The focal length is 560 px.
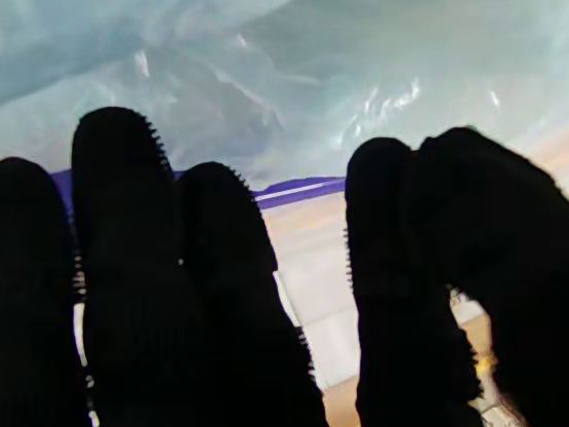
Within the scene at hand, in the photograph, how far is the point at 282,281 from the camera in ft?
1.41

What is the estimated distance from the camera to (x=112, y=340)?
8.9cm

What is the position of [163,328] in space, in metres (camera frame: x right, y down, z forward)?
(-0.019, 0.019, 0.090)

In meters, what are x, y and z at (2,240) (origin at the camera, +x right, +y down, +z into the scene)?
(-0.046, 0.005, 0.092)

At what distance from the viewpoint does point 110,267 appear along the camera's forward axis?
0.10m

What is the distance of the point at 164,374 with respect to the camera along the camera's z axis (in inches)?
3.37

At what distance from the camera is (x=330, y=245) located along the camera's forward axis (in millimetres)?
464

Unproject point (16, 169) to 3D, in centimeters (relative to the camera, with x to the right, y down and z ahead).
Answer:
(-4.6, -0.7, 9.7)

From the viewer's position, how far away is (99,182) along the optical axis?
99mm

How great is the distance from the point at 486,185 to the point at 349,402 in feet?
1.17

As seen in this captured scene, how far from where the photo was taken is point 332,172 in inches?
7.33

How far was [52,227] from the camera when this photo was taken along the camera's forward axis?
3.82 inches

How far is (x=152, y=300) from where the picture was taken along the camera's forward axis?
0.09m
